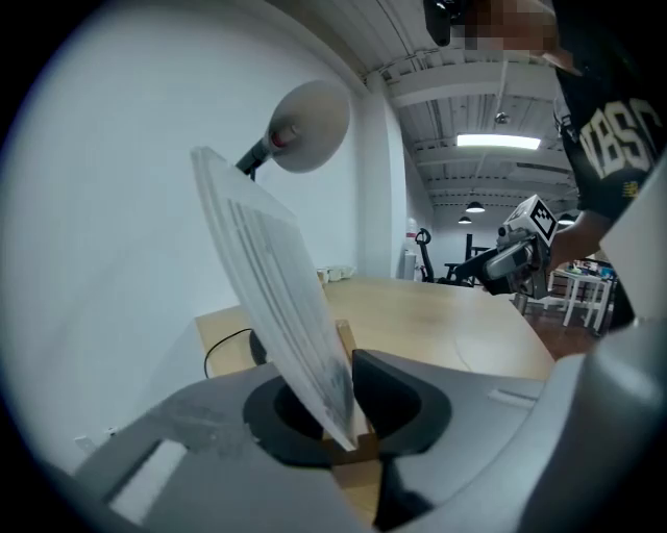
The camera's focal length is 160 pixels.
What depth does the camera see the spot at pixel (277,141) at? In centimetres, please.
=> About 21.8 cm
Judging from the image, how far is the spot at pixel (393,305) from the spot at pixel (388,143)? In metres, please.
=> About 1.344 m
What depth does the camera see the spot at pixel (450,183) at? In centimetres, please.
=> About 332.5 cm
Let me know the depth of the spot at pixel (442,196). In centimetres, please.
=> About 416.8 cm
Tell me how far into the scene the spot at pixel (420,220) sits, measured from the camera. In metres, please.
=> About 3.352 m
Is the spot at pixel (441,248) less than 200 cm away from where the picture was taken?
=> No
